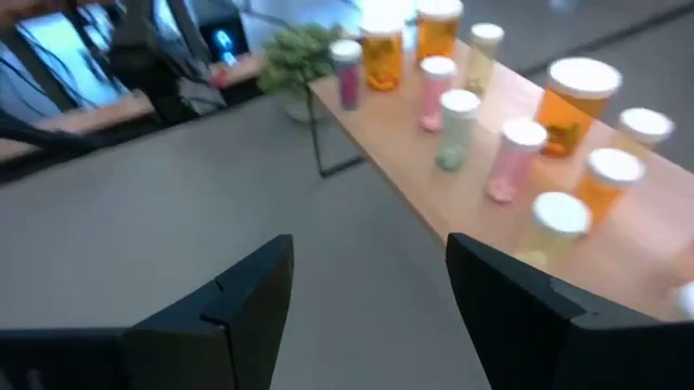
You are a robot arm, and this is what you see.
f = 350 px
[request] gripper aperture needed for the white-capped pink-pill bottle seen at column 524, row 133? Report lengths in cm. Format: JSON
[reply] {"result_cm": 2.4}
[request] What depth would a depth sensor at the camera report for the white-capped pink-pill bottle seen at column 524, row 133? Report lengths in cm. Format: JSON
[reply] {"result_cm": 22.0}
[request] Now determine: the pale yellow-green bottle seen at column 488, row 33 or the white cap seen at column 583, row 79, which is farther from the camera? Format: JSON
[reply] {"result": "pale yellow-green bottle"}
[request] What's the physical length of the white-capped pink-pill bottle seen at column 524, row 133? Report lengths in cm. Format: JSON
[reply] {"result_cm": 6.3}
